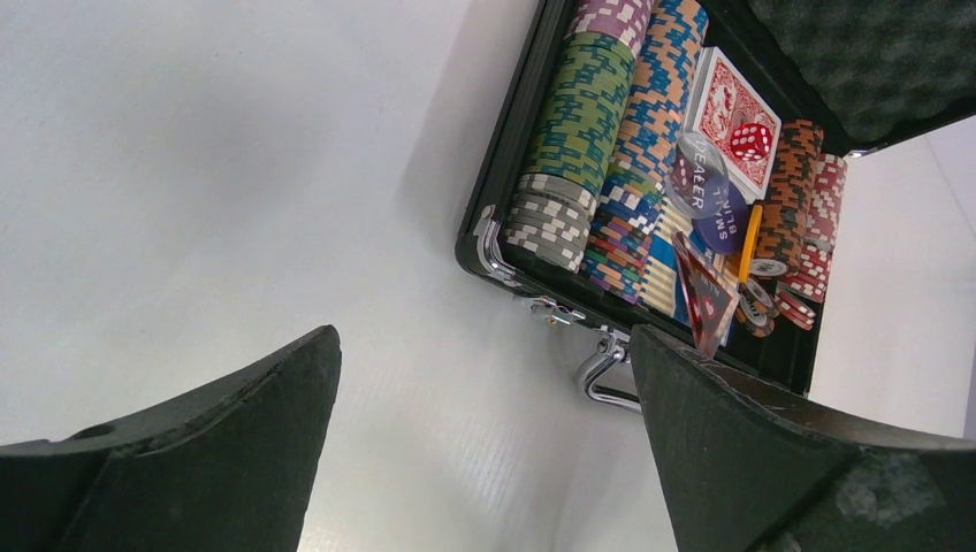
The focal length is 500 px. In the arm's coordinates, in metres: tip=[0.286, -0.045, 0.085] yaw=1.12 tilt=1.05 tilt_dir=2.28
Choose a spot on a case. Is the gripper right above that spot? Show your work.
Case: pixel (855, 66)
Where the gripper would land: (385, 324)
Offset right in the image ≈ 0.302 m
Offset up in the image ≈ 0.164 m
Image right, in the arm's axes = (cos(yaw), sin(yaw)) = (cos(1.12), sin(1.12)) = (0.436, 0.900)
Image up, in the arm's axes = (-sin(yaw), cos(yaw)) = (-0.900, 0.436)
Move = offset right · image right + offset up · image up = 0.302 · (0.436, 0.900) + 0.164 · (-0.900, 0.436) = (-0.016, 0.343) m
New position = tip + move = (0.286, -0.045) + (-0.016, 0.343) = (0.270, 0.298) m
Distance to move = √((-0.016)² + 0.343²) = 0.343 m
Lined up (within 0.02 m)? 0.343 ≥ 0.02, so no
